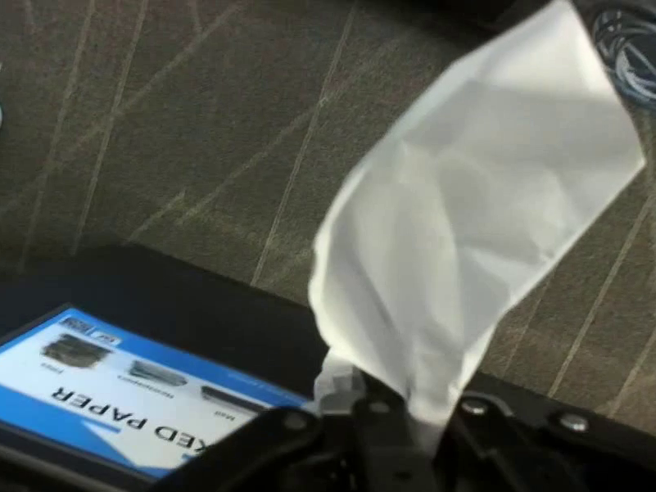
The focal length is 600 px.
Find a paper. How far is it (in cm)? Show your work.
Position in the image: (472, 197)
Opposite edges: (332, 382), (591, 45)
Apparent size = √((591 − 332)² + (382 − 45)²) = 425 px
True size ≈ 9.5 cm
Depth = focal length × true size / apparent size = 600 × 9.5 / 425 = 13.4 cm
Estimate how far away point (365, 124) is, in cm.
93.1
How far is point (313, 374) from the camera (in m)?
0.655
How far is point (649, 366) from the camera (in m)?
0.984
